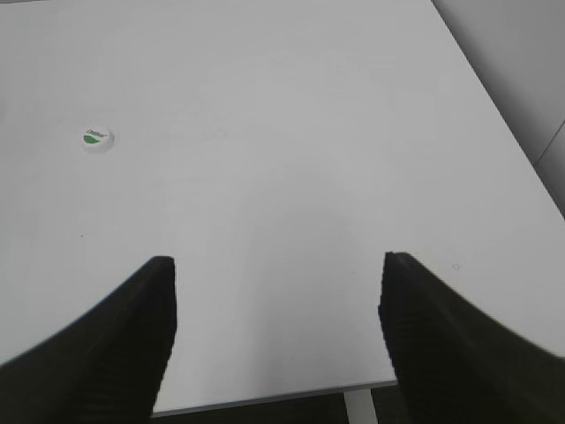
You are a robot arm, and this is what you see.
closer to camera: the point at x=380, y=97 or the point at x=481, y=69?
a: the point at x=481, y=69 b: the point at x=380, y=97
b
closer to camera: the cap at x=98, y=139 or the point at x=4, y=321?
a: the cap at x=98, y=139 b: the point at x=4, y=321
b
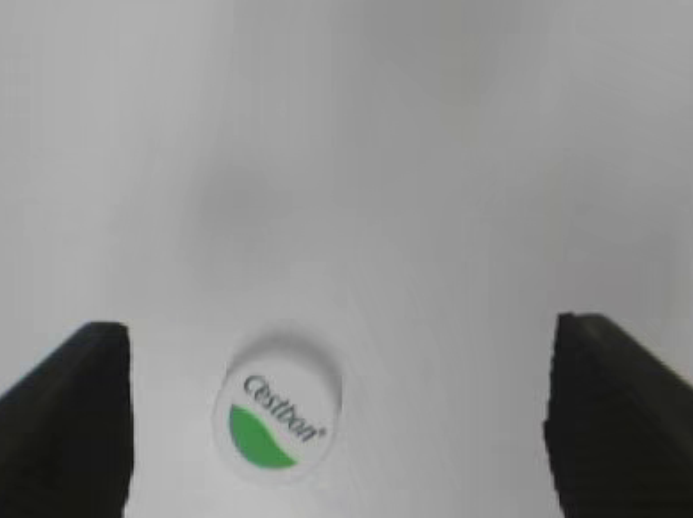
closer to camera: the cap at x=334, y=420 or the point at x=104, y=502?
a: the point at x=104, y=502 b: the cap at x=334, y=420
a
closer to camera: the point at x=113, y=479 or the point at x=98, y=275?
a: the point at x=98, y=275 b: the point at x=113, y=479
b
